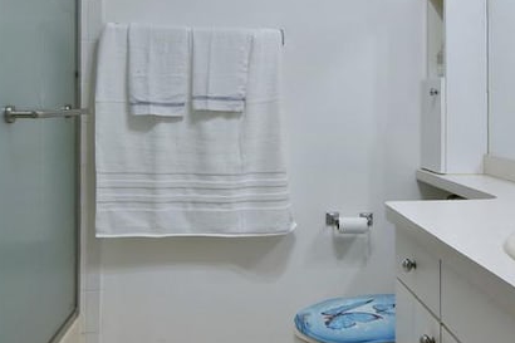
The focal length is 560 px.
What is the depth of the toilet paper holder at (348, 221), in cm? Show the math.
Edge pixels: (325, 223), (373, 223)
True span: about 18.9 cm
Apparent span = 373 - 325 = 48 px
Depth = focal length * true span / apparent span = 560 * 18.9 / 48 = 220.5 cm
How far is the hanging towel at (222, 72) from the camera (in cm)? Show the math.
Edge pixels: (221, 30), (221, 114)
True span: about 31.1 cm
Apparent span = 114 - 30 = 84 px
Depth = focal length * true span / apparent span = 560 * 31.1 / 84 = 207.3 cm
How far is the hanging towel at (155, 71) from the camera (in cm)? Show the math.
Edge pixels: (158, 27), (159, 118)
True span: about 33.5 cm
Apparent span = sqrt((159 - 158)^2 + (118 - 27)^2) = 91 px
Depth = focal length * true span / apparent span = 560 * 33.5 / 91 = 206.2 cm
